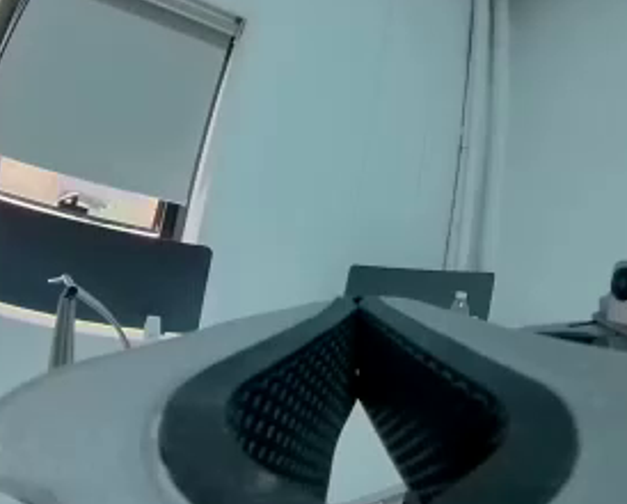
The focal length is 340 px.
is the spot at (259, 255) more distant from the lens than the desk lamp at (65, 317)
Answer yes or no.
yes

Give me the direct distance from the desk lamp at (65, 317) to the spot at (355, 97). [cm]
111.1cm

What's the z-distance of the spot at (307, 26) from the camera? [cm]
104.0cm

